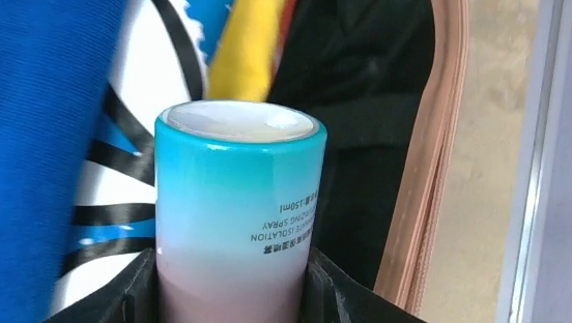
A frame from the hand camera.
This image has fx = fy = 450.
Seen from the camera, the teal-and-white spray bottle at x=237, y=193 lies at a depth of 0.099 meters.
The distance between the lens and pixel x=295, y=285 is 0.118 meters.
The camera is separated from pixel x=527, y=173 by 0.345 meters.
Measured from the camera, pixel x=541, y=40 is 0.358 meters away.
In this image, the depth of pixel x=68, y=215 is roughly 0.142 meters.
